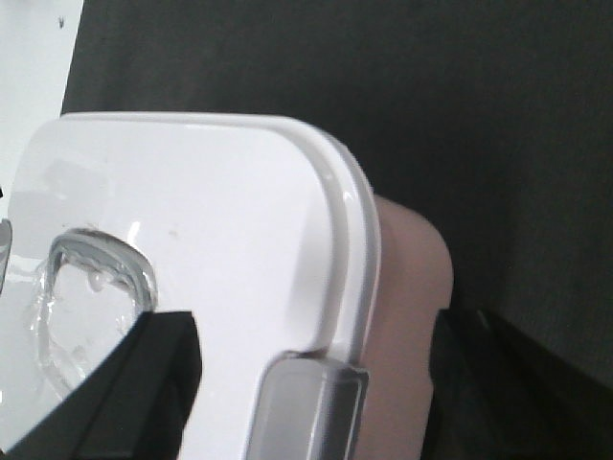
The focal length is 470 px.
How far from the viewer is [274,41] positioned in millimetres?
415

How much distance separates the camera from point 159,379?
0.082 meters

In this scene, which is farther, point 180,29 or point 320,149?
point 180,29

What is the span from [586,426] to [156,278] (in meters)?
0.202

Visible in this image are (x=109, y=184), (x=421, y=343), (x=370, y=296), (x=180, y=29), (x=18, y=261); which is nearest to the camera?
(x=370, y=296)

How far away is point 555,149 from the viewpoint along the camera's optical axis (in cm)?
25.5

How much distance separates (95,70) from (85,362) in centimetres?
46.7

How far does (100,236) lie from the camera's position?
0.276 metres

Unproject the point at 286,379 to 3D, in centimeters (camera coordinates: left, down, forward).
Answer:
(0.7, 5.9, 17.0)

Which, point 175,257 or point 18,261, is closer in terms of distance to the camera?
point 175,257

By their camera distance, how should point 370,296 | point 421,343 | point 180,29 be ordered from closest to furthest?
point 370,296
point 421,343
point 180,29

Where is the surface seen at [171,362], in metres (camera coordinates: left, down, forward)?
(0.025, 0.027, 0.087)

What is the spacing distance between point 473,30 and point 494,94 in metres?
0.045

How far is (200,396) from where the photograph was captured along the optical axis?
19.6 cm

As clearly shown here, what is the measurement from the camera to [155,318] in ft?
0.330

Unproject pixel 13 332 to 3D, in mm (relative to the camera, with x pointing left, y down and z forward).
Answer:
(205, 83, 335)

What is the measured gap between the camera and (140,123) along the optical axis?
0.268 meters

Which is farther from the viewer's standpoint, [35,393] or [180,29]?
[180,29]

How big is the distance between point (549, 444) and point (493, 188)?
8.56 inches

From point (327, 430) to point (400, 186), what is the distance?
0.186 meters

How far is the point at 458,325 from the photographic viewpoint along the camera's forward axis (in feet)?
0.334

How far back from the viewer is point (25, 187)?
359 mm

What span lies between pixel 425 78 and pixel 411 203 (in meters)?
0.085
